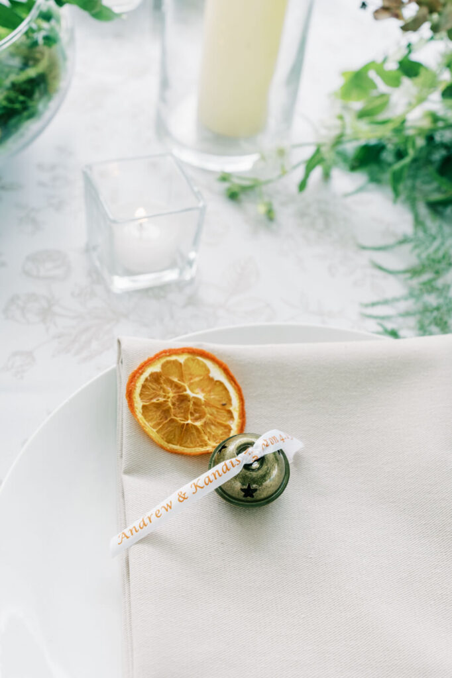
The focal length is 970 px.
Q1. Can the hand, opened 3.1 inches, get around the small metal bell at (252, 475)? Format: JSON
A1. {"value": true}

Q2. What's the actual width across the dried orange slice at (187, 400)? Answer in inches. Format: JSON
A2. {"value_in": 2.5}

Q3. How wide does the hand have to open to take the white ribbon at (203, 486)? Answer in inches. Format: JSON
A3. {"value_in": 0.3}

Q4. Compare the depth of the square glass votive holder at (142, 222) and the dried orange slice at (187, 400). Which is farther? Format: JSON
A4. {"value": "square glass votive holder"}

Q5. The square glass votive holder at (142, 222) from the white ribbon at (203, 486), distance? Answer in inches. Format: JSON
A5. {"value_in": 7.6}

